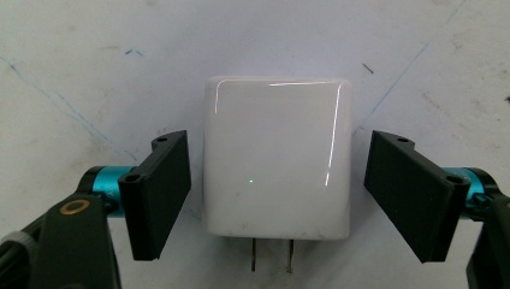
Let me know the depth of the white cube-shaped charger. I need it in cm.
Answer:
8.0 centimeters
Looking at the picture, what's the actual width of the white cube-shaped charger in cm?
Answer:
4.5 centimeters
